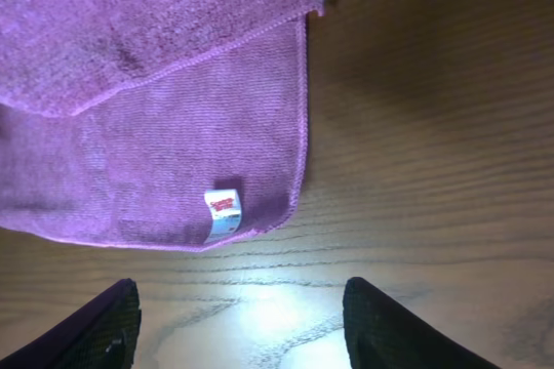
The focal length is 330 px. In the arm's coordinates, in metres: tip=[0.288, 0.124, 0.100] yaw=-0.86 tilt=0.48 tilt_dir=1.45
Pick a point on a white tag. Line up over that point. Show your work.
White tag: pixel (223, 199)
Going straight down, the gripper lands at: (299, 226)
Gap right in the image ≈ -0.048 m
Gap up in the image ≈ 0.015 m
Image right, in the arm's axes = (cos(yaw), sin(yaw)) = (cos(-0.86), sin(-0.86)) = (0.652, -0.758)
Image up, in the arm's axes = (-sin(yaw), cos(yaw)) = (0.758, 0.652)
Move = gap right × image right + gap up × image up = -0.048 × (0.652, -0.758) + 0.015 × (0.758, 0.652) = (-0.020, 0.046) m
Goal = tip + move = (0.288, 0.124) + (-0.020, 0.046) = (0.268, 0.170) m
Length of the move = √((-0.020)² + 0.046²) = 0.050 m
Lined up to begin with (within 0.02 m)? 0.050 ≥ 0.02, so no
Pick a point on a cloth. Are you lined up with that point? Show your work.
Cloth: pixel (131, 98)
Going straight down, the gripper lands at: (299, 226)
Gap right in the image ≈ -0.114 m
Gap up in the image ≈ 0.081 m
Image right, in the arm's axes = (cos(yaw), sin(yaw)) = (cos(-0.86), sin(-0.86)) = (0.652, -0.758)
Image up, in the arm's axes = (-sin(yaw), cos(yaw)) = (0.758, 0.652)
Move = gap right × image right + gap up × image up = -0.114 × (0.652, -0.758) + 0.081 × (0.758, 0.652) = (-0.013, 0.139) m
Goal = tip + move = (0.288, 0.124) + (-0.013, 0.139) = (0.275, 0.263) m
Length of the move = √((-0.013)² + 0.139²) = 0.140 m
Lined up (within 0.02 m)? 0.140 ≥ 0.02, so no
